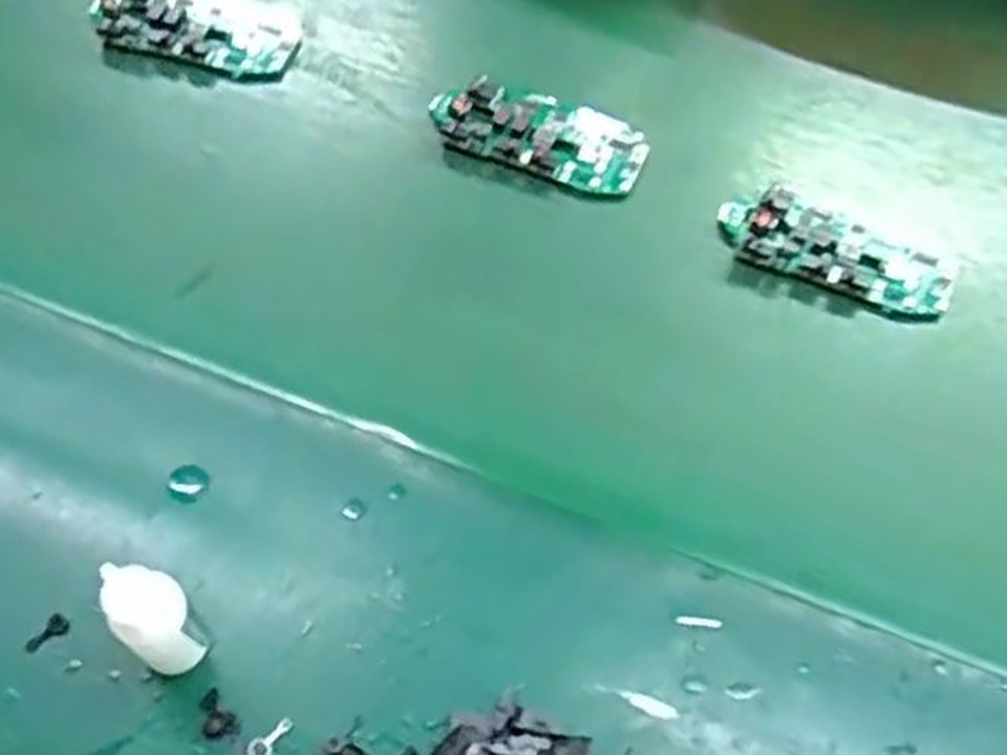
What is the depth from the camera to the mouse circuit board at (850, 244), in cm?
44.2
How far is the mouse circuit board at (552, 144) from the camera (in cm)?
47.3
